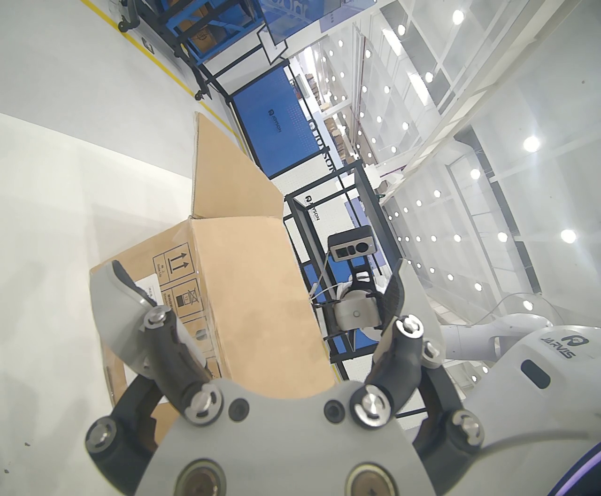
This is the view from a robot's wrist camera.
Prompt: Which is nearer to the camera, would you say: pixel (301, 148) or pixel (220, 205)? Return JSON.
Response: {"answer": "pixel (220, 205)"}

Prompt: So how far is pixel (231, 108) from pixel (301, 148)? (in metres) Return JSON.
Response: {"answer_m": 1.33}

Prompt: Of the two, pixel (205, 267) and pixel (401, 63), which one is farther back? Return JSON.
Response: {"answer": "pixel (401, 63)"}

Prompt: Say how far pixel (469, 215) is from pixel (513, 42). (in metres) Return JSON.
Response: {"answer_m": 3.11}

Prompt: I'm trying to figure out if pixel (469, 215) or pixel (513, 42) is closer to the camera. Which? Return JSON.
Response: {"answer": "pixel (513, 42)"}

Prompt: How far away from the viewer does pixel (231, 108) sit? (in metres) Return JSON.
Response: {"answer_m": 3.42}

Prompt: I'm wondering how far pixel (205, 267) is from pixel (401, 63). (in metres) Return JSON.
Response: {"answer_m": 5.33}

